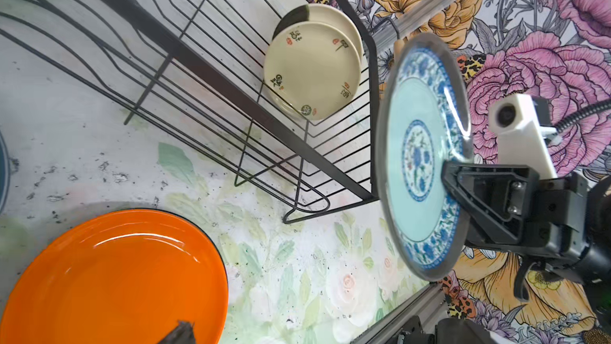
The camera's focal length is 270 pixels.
Horizontal move in the image needed to bring the blue-patterned plate at x=425, y=122 to the orange plate at x=130, y=275: left.
Moving the orange plate at x=130, y=275 over to the cream plate at x=311, y=66 requires a horizontal shift in the frame to the right.
Pushing the cream plate at x=311, y=66 to the blue-patterned plate at x=425, y=122 moves it, in depth from the camera, closer
The way the cream plate at x=311, y=66 must go, vertically in the frame, to land at the orange plate at x=130, y=275 is down.
the depth move for the cream plate at x=311, y=66 to reach the orange plate at x=130, y=275, relative to the camera, is closer
